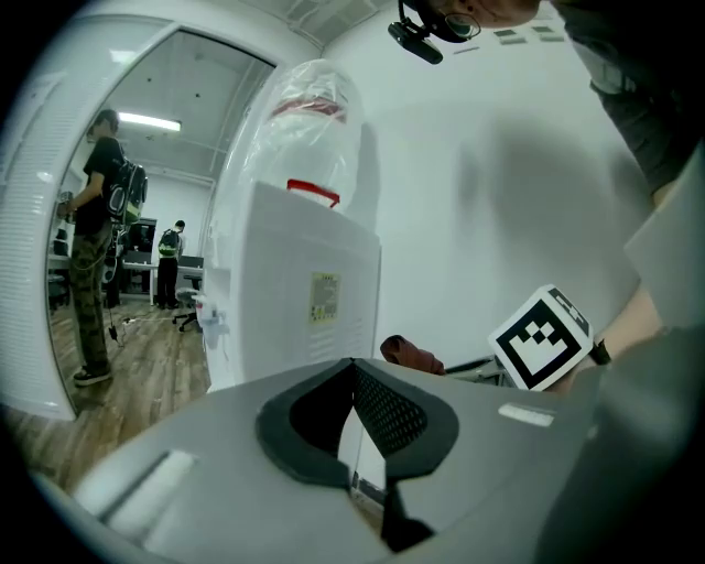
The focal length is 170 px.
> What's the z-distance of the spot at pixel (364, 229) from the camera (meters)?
0.309 m
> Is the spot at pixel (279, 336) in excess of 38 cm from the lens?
No
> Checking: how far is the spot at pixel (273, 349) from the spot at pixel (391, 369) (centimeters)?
14.3 cm
